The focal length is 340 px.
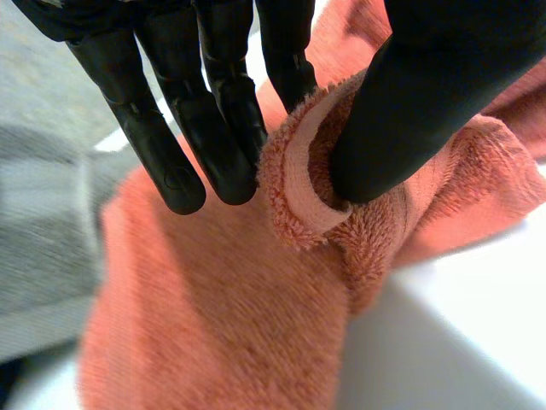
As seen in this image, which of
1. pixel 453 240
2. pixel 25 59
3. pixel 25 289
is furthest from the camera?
pixel 25 59

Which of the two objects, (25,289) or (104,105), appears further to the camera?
(104,105)

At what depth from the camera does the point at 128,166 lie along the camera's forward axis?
22.0 centimetres

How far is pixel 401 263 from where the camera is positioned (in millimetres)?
134

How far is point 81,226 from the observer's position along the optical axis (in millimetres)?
182

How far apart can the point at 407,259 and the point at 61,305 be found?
0.177 metres

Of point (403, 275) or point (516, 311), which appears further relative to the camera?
point (403, 275)

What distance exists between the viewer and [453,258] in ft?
0.424

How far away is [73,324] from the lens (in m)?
0.181

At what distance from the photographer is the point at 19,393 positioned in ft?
0.604

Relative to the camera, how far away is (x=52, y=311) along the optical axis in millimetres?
177

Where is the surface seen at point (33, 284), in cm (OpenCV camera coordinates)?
(-12.7, 4.1, 17.5)

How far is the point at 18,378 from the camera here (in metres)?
0.190

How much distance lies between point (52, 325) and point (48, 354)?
37mm

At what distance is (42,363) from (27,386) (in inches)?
0.49

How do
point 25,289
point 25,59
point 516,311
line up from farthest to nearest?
point 25,59 > point 25,289 > point 516,311

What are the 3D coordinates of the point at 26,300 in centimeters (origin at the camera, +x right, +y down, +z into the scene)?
(-12.9, 4.8, 17.3)

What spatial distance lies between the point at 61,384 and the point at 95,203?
0.322 ft

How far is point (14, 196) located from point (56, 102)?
0.466 meters

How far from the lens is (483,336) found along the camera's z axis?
109 mm

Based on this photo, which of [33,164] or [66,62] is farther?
[66,62]

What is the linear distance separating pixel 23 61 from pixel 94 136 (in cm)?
14.4

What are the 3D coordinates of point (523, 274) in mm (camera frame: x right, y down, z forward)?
(87, 23, 116)
